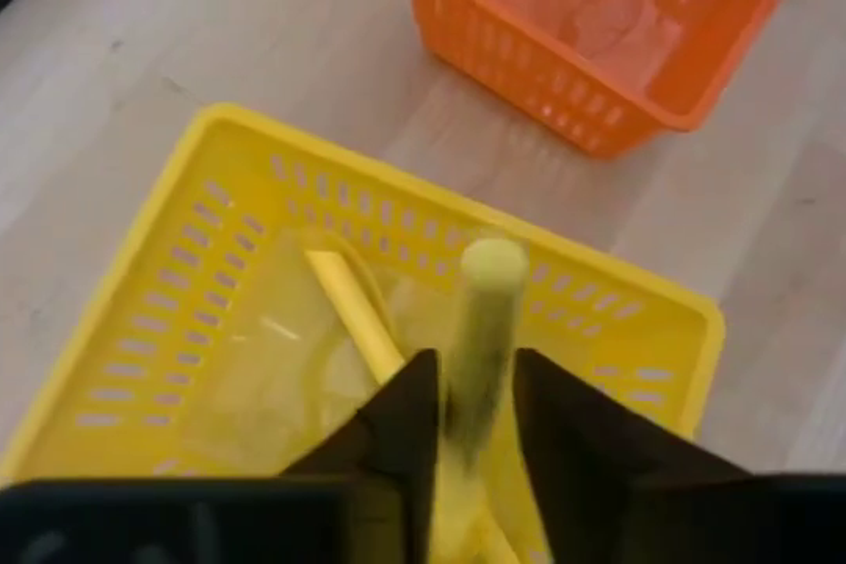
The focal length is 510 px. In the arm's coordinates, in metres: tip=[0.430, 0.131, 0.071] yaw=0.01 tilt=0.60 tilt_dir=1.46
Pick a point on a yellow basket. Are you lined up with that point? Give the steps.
Yellow basket: pixel (242, 141)
Where the gripper would land if lowered vertically: (480, 374)
Gap right in the picture ≈ -0.063 m
Gap up in the picture ≈ 0.068 m
Picture right, in the arm's axes = (cos(yaw), sin(yaw)) = (cos(0.01), sin(0.01)) = (1.000, 0.010)
Picture up, in the arm's axes = (-sin(yaw), cos(yaw)) = (-0.010, 1.000)
Move = gap right × picture right + gap up × picture up = -0.063 × (1.000, 0.010) + 0.068 × (-0.010, 1.000) = (-0.064, 0.067) m
Goal = tip + move = (0.430, 0.131) + (-0.064, 0.067) = (0.366, 0.198) m
Length of the move = √((-0.064)² + 0.067²) = 0.093 m
Lined up (within 0.02 m)? 0.093 ≥ 0.02, so no
